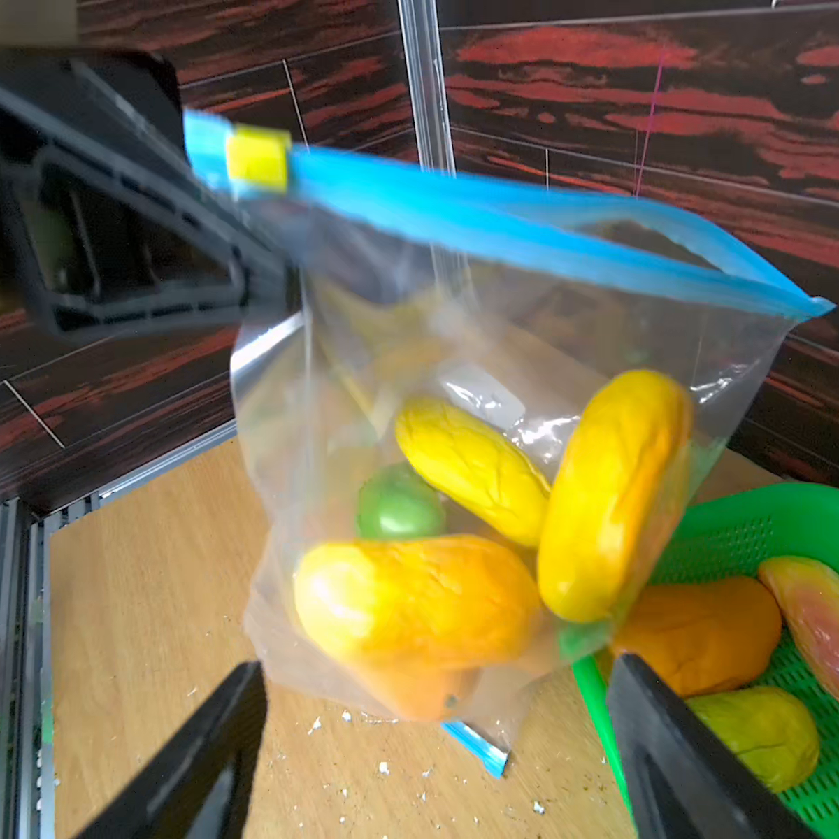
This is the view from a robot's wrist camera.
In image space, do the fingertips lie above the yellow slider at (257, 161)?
No
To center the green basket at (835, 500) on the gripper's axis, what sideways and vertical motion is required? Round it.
Right: 0.31 m; down: 0.12 m
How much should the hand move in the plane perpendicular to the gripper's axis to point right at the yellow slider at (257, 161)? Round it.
Left: 0.04 m; up: 0.09 m
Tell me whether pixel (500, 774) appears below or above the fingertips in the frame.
Below
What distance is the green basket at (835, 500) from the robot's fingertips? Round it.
0.40 m
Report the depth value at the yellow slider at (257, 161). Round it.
0.11 m
